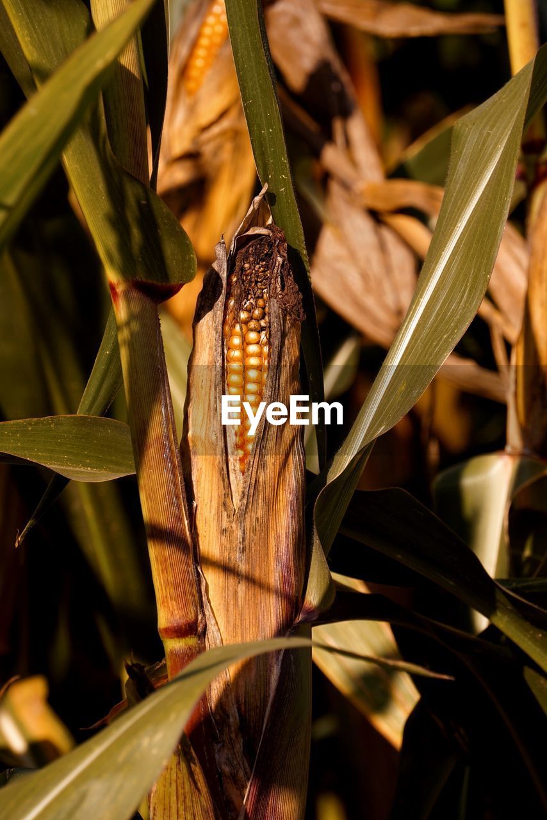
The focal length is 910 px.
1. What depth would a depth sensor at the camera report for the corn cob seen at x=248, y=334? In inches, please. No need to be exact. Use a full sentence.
The distance between the camera and the corn cob seen at x=248, y=334 comes out to 17 in.
